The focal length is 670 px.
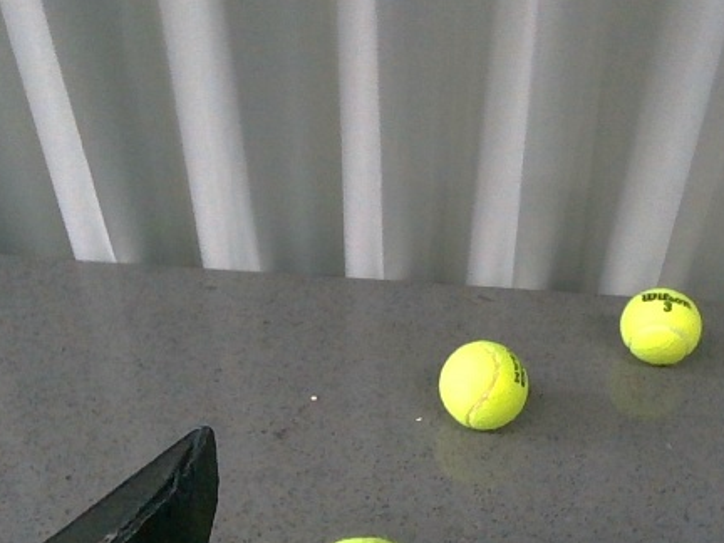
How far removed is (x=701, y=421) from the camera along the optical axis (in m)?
0.509

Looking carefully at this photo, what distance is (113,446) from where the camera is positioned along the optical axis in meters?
0.487

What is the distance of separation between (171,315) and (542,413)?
1.165ft

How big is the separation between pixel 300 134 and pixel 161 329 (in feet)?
0.749

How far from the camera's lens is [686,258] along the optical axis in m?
0.668

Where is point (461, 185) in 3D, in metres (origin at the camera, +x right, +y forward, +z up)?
(0.100, 0.667, 0.085)

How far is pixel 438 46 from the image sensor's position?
60.6cm

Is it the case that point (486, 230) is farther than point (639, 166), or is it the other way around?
point (486, 230)

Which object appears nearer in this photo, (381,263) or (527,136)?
(527,136)

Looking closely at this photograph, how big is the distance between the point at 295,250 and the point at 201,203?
10.8cm

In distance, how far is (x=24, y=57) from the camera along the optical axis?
64.1 cm

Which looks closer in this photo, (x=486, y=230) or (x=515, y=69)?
(x=515, y=69)

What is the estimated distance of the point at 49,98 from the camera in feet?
2.145

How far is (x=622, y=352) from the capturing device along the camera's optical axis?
600mm

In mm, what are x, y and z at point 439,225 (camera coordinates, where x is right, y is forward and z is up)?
(82, 694, 47)

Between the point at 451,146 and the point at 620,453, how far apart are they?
32.6 centimetres

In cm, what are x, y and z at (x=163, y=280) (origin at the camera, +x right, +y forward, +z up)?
(-20.4, 71.2, -1.1)

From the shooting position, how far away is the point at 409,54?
0.606 meters

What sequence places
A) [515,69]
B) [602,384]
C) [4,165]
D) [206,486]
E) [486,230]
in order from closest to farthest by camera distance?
1. [206,486]
2. [602,384]
3. [515,69]
4. [486,230]
5. [4,165]

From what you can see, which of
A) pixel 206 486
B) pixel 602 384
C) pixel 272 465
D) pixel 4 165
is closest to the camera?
pixel 206 486

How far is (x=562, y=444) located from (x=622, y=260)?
264 millimetres

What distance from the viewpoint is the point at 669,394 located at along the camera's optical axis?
0.541 m

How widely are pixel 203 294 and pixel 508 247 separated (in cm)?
31.2
